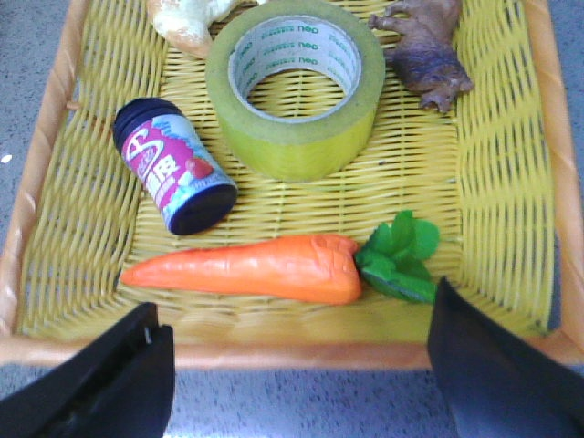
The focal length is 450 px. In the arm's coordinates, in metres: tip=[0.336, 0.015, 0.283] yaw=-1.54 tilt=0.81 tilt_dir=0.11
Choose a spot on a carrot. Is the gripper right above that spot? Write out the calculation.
Carrot: pixel (311, 268)
Where the gripper would land: (319, 370)
Offset right in the picture ≈ -0.002 m
Offset up in the picture ≈ 0.052 m
Picture right, in the arm's axes = (cos(yaw), sin(yaw)) = (cos(-1.54), sin(-1.54)) = (0.031, -1.000)
Picture up, in the arm's axes = (-sin(yaw), cos(yaw)) = (1.000, 0.031)
Move = offset right × picture right + offset up × picture up = -0.002 × (0.031, -1.000) + 0.052 × (1.000, 0.031) = (0.052, 0.004) m
Goal = tip + move = (0.336, 0.015) + (0.052, 0.004) = (0.388, 0.019) m
Length of the move = √(0.052² + 0.004²) = 0.052 m
Lined up (within 0.02 m)? 0.052 ≥ 0.02, so no
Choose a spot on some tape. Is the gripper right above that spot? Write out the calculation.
Tape: pixel (278, 36)
Where the gripper would land: (319, 370)
Offset right in the picture ≈ -0.018 m
Offset up in the picture ≈ 0.218 m
Picture right, in the arm's axes = (cos(yaw), sin(yaw)) = (cos(-1.54), sin(-1.54)) = (0.031, -1.000)
Picture up, in the arm's axes = (-sin(yaw), cos(yaw)) = (1.000, 0.031)
Move = offset right × picture right + offset up × picture up = -0.018 × (0.031, -1.000) + 0.218 × (1.000, 0.031) = (0.217, 0.025) m
Goal = tip + move = (0.336, 0.015) + (0.217, 0.025) = (0.553, 0.040) m
Length of the move = √(0.217² + 0.025²) = 0.218 m
Lined up (within 0.02 m)? 0.218 ≥ 0.02, so no
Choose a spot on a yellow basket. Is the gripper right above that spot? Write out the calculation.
Yellow basket: pixel (481, 169)
Where the gripper would land: (319, 370)
Offset right in the picture ≈ 0.103 m
Offset up in the picture ≈ 0.117 m
Picture right, in the arm's axes = (cos(yaw), sin(yaw)) = (cos(-1.54), sin(-1.54)) = (0.031, -1.000)
Picture up, in the arm's axes = (-sin(yaw), cos(yaw)) = (1.000, 0.031)
Move = offset right × picture right + offset up × picture up = 0.103 × (0.031, -1.000) + 0.117 × (1.000, 0.031) = (0.120, -0.099) m
Goal = tip + move = (0.336, 0.015) + (0.120, -0.099) = (0.456, -0.084) m
Length of the move = √(0.120² + (-0.099)²) = 0.156 m
Lined up (within 0.02 m)? 0.156 ≥ 0.02, so no
